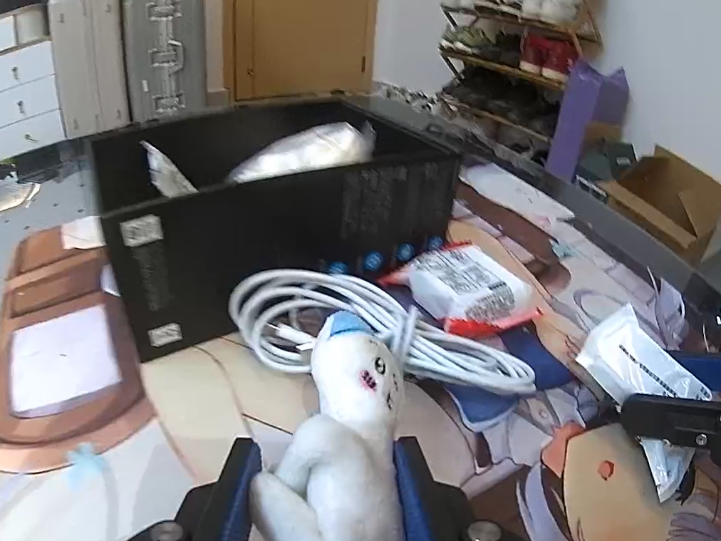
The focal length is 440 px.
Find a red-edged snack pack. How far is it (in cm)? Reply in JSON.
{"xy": [473, 287], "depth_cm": 20.2}
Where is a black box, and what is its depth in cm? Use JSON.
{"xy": [259, 234], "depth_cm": 17.6}
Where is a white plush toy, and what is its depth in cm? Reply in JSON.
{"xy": [338, 490], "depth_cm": 9.6}
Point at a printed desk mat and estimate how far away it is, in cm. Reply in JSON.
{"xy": [67, 362], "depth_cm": 18.3}
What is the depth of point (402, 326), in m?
0.166
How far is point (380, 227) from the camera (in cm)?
20.9
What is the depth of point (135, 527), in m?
0.131
